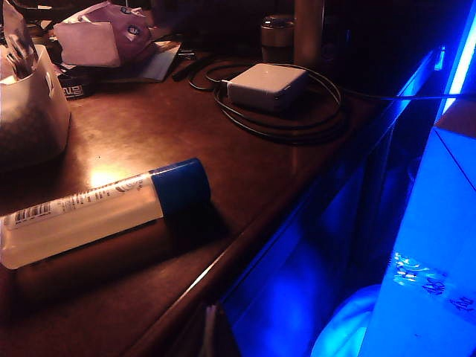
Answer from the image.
| TCP lateral offset to the liquid glue at pixel (97, 216) | Left 97 mm. |
| the translucent box at pixel (30, 111) along-axis distance ahead of gripper | 248 mm. |
| the translucent box at pixel (30, 111) L/R of the fingertips | Left. |
| fingertip plane to the liquid glue at pixel (97, 216) | 127 mm. |
